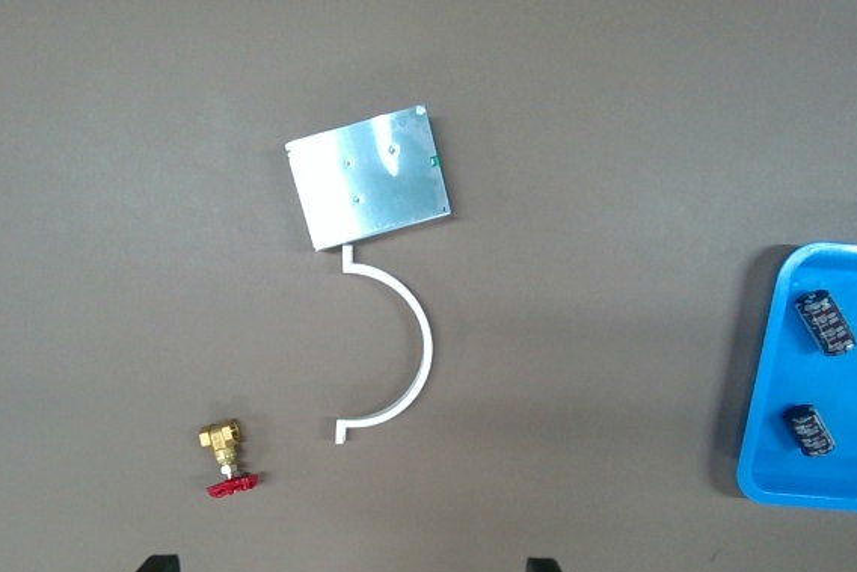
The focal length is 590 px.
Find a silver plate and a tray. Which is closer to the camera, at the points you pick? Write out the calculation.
Silver plate: pixel (370, 180), depth ≈ 52.7 cm
Tray: pixel (795, 373), depth ≈ 59.6 cm
Comparison: 52.7 < 59.6
Closer: silver plate
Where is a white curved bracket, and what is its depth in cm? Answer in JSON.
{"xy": [349, 264], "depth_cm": 55.7}
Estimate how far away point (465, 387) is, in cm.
60.4
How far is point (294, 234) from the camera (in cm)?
57.6
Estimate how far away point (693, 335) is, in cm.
59.1
